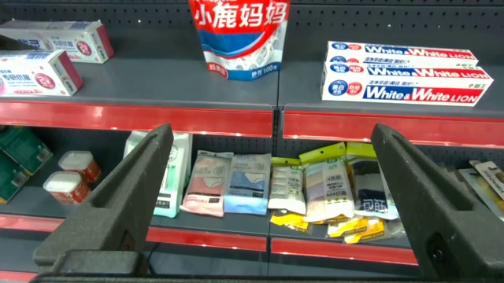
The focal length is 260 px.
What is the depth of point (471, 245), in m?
0.069
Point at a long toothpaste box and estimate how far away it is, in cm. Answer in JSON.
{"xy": [345, 52], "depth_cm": 39.6}
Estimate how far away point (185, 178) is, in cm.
75.5
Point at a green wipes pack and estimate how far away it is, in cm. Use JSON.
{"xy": [177, 173], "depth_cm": 72.3}
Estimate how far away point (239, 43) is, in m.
0.382
